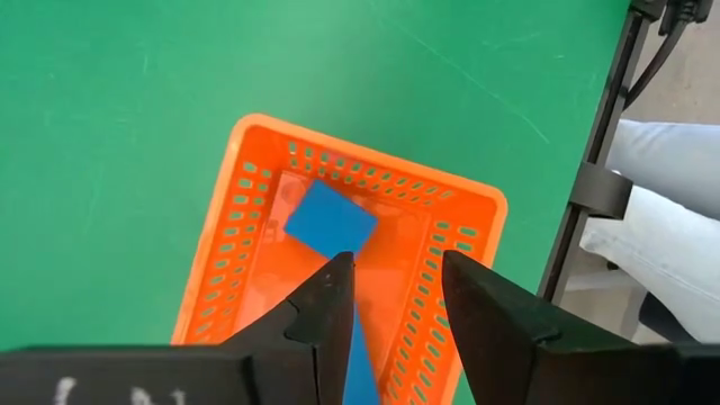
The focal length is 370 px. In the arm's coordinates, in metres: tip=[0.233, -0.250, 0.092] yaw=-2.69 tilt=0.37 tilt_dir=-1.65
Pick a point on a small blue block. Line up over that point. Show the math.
Small blue block: pixel (329, 224)
Going straight down, the gripper lands at: (356, 239)
Offset right in the picture: about -0.013 m
Offset up in the picture: about 0.007 m
Picture right, in the arm's axes = (cos(yaw), sin(yaw)) = (cos(-2.69), sin(-2.69)) = (-0.900, -0.436)
Picture up, in the arm's axes = (-sin(yaw), cos(yaw)) = (0.436, -0.900)
Move = offset right * picture right + offset up * picture up = -0.013 * (-0.900, -0.436) + 0.007 * (0.436, -0.900) = (0.015, -0.001) m
Goal = tip + move = (0.233, -0.250) + (0.015, -0.001) = (0.248, -0.251) m
Distance to move = sqrt(0.015^2 + (-0.001)^2) = 0.015 m
Lined up to begin with (within 0.02 m)? 0.015 < 0.02, so yes
